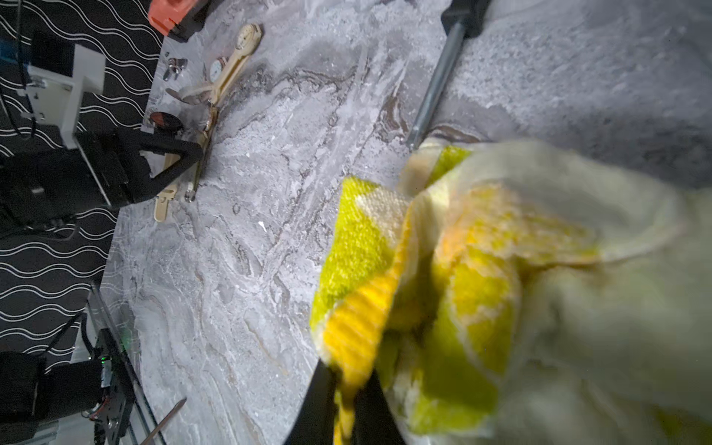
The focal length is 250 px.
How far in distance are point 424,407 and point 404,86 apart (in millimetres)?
159

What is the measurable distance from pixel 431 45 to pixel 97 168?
0.28 meters

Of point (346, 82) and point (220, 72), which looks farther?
point (220, 72)

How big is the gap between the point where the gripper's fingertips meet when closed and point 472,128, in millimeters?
122

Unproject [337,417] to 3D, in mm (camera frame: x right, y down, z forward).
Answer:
(-2, 52, 70)

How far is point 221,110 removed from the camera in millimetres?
318

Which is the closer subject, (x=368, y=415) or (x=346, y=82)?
(x=368, y=415)

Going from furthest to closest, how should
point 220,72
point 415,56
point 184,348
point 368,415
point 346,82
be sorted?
point 220,72 > point 184,348 > point 346,82 > point 415,56 > point 368,415

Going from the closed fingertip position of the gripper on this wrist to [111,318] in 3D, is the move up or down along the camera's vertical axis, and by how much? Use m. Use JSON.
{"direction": "down", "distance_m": 0.121}

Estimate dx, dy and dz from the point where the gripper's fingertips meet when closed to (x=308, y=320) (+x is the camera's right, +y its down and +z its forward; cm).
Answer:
(-2.7, 1.7, 8.2)

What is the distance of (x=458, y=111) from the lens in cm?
13.8

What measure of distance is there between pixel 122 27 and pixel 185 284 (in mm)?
619

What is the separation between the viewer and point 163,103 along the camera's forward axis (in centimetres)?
47.7

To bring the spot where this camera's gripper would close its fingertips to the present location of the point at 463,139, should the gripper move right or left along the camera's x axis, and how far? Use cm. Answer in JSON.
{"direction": "right", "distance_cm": 6.3}

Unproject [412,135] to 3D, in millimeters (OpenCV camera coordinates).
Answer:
(38, -43, 140)

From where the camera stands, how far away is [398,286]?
0.273 ft

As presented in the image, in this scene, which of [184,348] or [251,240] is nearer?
[251,240]

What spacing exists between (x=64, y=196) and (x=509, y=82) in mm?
344

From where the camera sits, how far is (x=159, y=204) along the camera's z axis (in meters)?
0.37

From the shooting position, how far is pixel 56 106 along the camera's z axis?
0.730 ft

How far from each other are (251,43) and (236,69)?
3.8cm

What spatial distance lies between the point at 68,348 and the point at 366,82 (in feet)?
2.75

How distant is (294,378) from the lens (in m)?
0.18

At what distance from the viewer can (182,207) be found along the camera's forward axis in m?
0.34

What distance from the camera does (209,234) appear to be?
283mm

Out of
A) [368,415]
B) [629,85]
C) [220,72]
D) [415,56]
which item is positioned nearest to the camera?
[368,415]

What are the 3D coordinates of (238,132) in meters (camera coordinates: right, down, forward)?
(-0.120, -0.090, 0.282)
